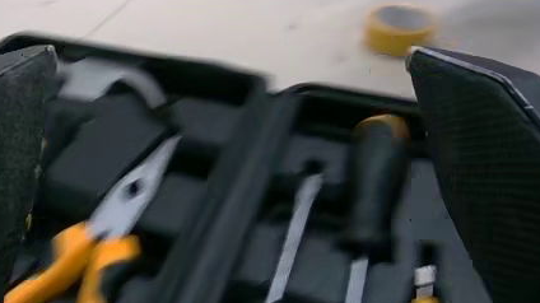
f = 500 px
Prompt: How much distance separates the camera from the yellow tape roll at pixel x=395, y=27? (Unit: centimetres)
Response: 34.5 cm

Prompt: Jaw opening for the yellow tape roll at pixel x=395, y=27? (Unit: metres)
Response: 0.043 m

